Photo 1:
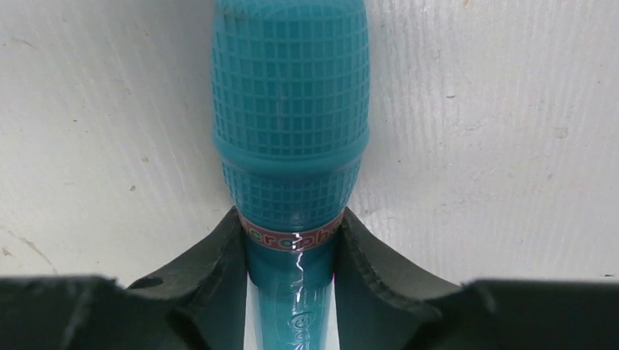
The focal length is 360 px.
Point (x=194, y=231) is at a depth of 16.5 centimeters.
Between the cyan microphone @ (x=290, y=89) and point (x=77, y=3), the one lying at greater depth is point (x=77, y=3).
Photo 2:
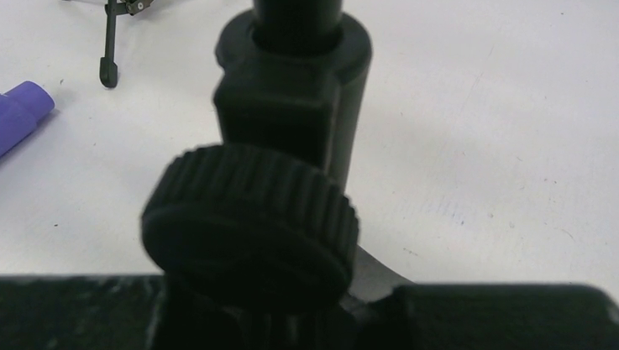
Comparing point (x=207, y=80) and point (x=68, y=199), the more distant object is point (x=207, y=80).
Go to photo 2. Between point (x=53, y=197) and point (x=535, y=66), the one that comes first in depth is point (x=53, y=197).
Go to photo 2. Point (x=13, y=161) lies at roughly 23.5 centimeters from the camera.
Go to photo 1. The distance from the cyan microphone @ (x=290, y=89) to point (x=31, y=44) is 10.5 centimeters.
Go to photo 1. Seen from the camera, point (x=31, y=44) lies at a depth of 12.0 centimeters.
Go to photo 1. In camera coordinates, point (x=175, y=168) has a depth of 14.6 centimeters.
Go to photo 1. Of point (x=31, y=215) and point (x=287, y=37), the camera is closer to point (x=287, y=37).
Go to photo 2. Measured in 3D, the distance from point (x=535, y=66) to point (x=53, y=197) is 37.6 centimeters.
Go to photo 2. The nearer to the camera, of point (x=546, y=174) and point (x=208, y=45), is point (x=546, y=174).
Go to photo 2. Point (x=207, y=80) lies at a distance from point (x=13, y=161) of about 14.5 centimeters.
